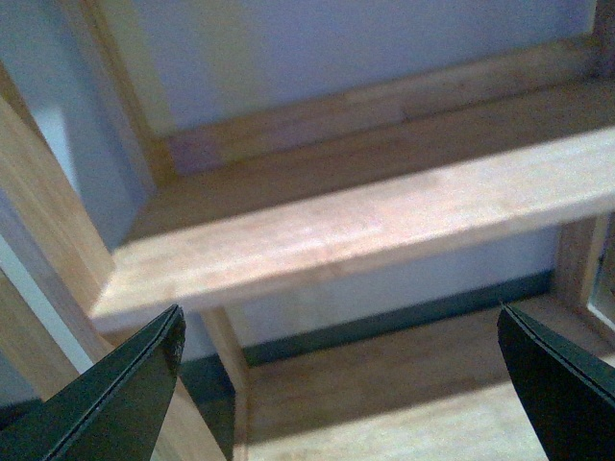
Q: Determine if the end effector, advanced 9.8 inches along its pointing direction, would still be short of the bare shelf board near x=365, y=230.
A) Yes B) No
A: B
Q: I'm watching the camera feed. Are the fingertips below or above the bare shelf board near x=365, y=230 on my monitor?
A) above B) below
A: B
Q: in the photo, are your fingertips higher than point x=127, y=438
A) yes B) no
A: A
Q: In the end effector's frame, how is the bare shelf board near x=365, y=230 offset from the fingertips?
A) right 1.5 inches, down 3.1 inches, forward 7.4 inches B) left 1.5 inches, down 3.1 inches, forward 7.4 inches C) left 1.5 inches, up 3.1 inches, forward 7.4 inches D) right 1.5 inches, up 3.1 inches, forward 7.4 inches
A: A
